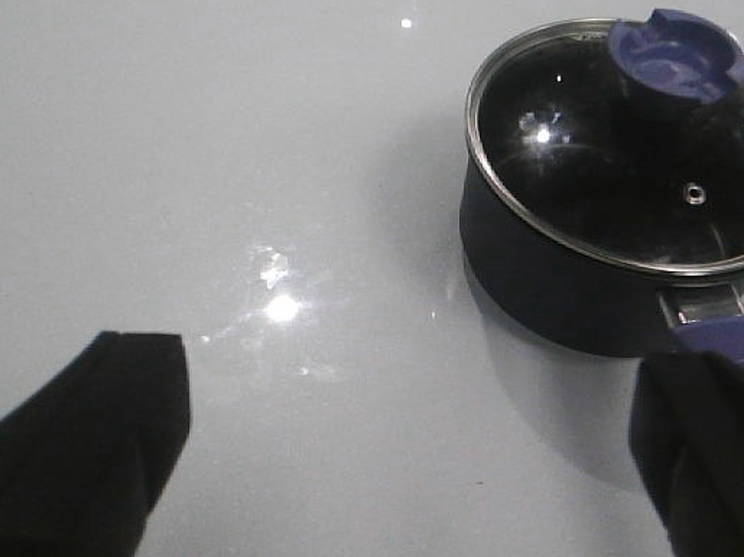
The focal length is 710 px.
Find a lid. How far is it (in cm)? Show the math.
Location: (633, 139)
Edges: (629, 22), (659, 273)
Size in the image = √((659 - 629)² + (273 - 22)²) = 253 px
Physical size ≈ 11.1 cm
Depth = focal length · physical size / size in the image = 710 · 11.1 / 253 = 31.2 cm
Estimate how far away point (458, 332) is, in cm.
37.7
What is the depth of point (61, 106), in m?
0.46
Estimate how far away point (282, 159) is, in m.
0.44
